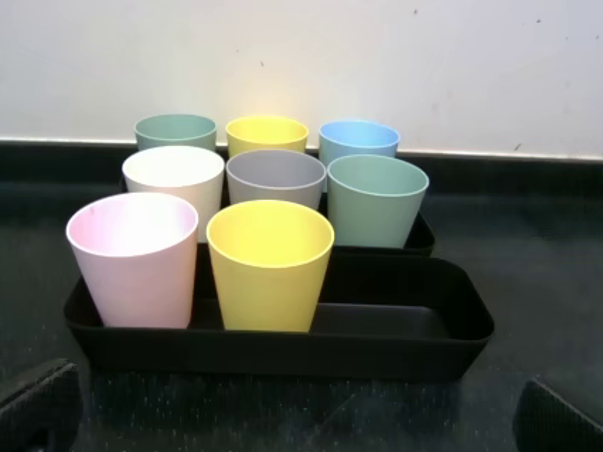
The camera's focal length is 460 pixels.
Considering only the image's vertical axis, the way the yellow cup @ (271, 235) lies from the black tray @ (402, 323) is up.
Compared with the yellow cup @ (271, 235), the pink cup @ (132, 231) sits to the left in the photo.
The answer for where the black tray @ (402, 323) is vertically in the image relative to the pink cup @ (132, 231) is down.
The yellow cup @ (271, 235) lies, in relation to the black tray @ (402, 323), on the left side of it in the image.
